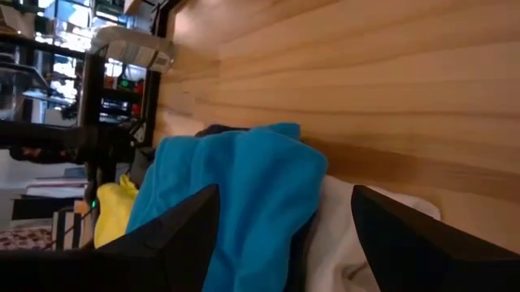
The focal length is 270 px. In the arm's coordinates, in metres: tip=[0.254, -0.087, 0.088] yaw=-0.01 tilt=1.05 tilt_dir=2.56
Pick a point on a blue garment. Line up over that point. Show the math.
Blue garment: at (266, 169)
Where the gripper would land: (411, 189)
Offset right in the picture ≈ -0.041 m
Offset up in the picture ≈ 0.012 m
Picture right, in the arm's axes = (cos(yaw), sin(yaw)) = (cos(-0.01), sin(-0.01)) = (1.000, -0.010)
Picture up, in the arm's axes = (-sin(yaw), cos(yaw)) = (0.010, 1.000)
Move = offset right × picture right + offset up × picture up = -0.041 × (1.000, -0.010) + 0.012 × (0.010, 1.000) = (-0.041, 0.012) m
New position = tip + move = (0.254, -0.087) + (-0.041, 0.012) = (0.213, -0.075) m
Distance to move = √((-0.041)² + 0.012²) = 0.043 m
Lined up already (within 0.02 m)? 0.043 ≥ 0.02, so no
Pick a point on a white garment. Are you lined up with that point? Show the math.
White garment: at (336, 259)
Where the gripper would land: (411, 189)
Offset right in the picture ≈ -0.017 m
Offset up in the picture ≈ -0.038 m
Picture right, in the arm's axes = (cos(yaw), sin(yaw)) = (cos(-0.01), sin(-0.01)) = (1.000, -0.010)
Picture up, in the arm's axes = (-sin(yaw), cos(yaw)) = (0.010, 1.000)
Move = offset right × picture right + offset up × picture up = -0.017 × (1.000, -0.010) + (-0.038) × (0.010, 1.000) = (-0.017, -0.038) m
New position = tip + move = (0.254, -0.087) + (-0.017, -0.038) = (0.237, -0.125) m
Distance to move = √((-0.017)² + (-0.038)²) = 0.042 m
Lined up (within 0.02 m)? 0.042 ≥ 0.02, so no
